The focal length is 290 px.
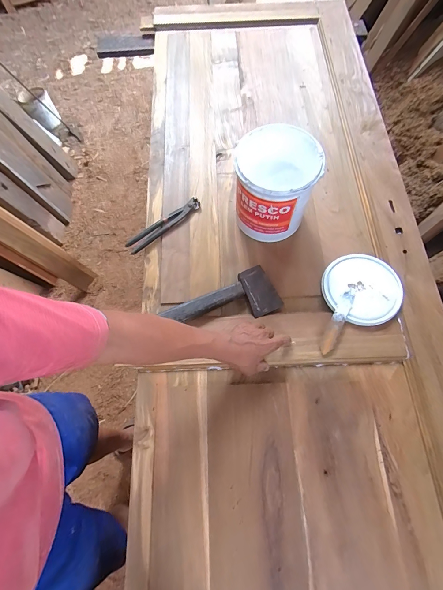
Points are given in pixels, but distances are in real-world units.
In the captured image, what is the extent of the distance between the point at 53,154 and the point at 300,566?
1955mm

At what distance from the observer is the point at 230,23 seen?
1.06 metres

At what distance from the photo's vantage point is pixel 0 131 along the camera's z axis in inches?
48.65

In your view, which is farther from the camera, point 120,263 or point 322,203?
point 120,263

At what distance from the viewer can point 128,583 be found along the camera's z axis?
1.711 ft

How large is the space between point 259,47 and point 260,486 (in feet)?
4.27

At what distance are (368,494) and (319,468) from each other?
9.3cm

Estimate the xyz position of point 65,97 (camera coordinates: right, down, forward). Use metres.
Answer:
(-1.122, -1.424, 2.111)

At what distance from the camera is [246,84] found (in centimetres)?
94.4

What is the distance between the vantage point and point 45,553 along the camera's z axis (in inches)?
18.08

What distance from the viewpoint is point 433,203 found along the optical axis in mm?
1012

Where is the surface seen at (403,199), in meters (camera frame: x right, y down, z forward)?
(0.474, -0.249, 0.765)

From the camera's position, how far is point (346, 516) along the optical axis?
20.97 inches

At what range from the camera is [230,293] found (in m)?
0.67

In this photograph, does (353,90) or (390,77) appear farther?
(390,77)

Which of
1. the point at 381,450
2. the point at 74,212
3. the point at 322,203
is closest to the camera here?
the point at 381,450

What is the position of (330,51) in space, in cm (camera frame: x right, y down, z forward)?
(36.4, -81.3, 97.9)

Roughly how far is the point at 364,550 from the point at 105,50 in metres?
1.56

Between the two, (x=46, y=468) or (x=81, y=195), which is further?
(x=81, y=195)

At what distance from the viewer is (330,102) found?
3.003 feet

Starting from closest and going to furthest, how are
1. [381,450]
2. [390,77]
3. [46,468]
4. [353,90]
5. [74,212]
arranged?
[46,468], [381,450], [353,90], [390,77], [74,212]

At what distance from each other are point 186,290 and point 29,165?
123.8cm

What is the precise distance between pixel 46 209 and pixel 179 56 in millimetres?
974
